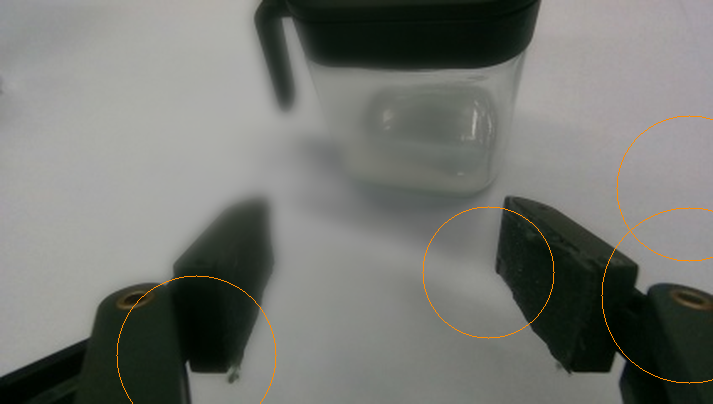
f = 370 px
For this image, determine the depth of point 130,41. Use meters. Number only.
0.314

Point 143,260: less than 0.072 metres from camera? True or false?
False.

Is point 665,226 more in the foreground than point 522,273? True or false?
False.

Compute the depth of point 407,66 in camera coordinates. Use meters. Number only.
0.106

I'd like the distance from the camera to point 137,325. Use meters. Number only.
0.060

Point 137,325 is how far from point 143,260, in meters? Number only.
0.129

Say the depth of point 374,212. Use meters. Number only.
0.163

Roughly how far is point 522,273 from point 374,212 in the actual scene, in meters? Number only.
0.083

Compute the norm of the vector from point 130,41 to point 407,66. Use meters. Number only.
0.312

